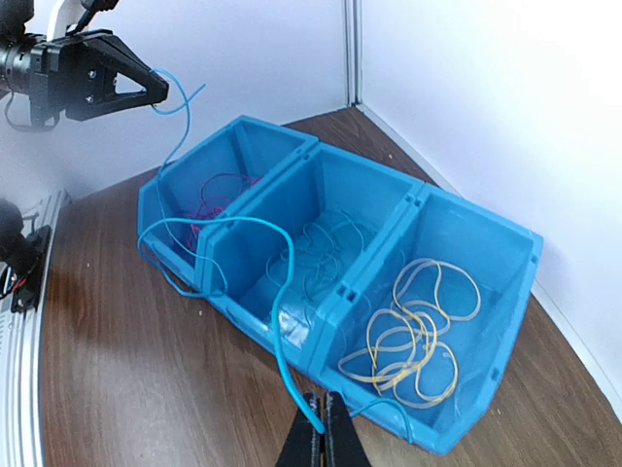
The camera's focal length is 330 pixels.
When the spot at x=429, y=47 and the spot at x=130, y=71 are compared by distance to the camera, the closer is the spot at x=130, y=71.
In terms of distance to the camera, between the spot at x=355, y=376 and the spot at x=110, y=198 the larger belongs to the spot at x=110, y=198.
The straight-line distance between the spot at x=387, y=202 and the spot at x=309, y=408 is 14.0 inches.
The distance between the lens and the spot at x=309, y=408 is 3.1 inches.
The z-distance from the camera to the spot at x=73, y=15 is 6.6 inches.
The range from the camera to the spot at x=387, y=202 is 16.3 inches.
